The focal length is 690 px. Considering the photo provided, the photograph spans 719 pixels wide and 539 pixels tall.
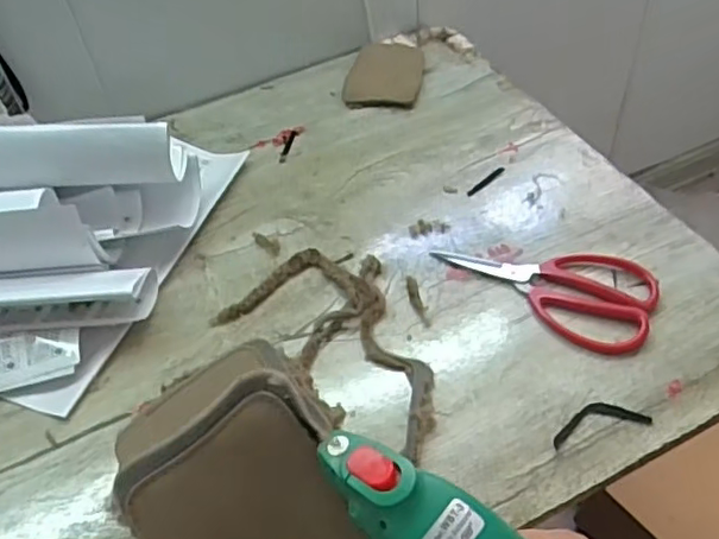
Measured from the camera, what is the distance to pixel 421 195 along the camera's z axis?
706 mm

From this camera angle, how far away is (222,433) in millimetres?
316

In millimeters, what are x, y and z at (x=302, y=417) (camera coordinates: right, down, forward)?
(-26, 67, 314)

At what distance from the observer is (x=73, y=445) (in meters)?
0.53

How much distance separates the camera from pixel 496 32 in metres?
1.31

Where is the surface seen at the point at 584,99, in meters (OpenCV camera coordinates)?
(0.417, -0.316, 1.280)

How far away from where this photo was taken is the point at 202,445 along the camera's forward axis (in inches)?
12.40

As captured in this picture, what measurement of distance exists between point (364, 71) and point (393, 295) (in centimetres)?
34.1

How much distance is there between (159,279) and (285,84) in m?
0.34

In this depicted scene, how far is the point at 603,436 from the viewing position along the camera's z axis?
1.657 ft

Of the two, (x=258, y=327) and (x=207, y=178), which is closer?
(x=258, y=327)

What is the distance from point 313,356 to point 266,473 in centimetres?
25.6

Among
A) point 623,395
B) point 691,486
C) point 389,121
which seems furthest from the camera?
point 691,486

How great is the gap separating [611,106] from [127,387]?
1.04 m

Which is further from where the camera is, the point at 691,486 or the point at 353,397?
the point at 691,486

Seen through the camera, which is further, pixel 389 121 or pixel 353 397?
pixel 389 121

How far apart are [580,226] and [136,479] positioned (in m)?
0.48

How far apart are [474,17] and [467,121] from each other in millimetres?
631

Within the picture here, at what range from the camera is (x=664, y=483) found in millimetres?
931

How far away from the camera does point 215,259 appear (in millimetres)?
665

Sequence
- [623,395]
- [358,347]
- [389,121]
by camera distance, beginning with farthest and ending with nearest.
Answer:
[389,121]
[358,347]
[623,395]

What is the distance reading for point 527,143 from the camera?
2.451ft

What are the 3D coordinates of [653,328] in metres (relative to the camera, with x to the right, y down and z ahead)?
(0.240, 0.048, 0.564)
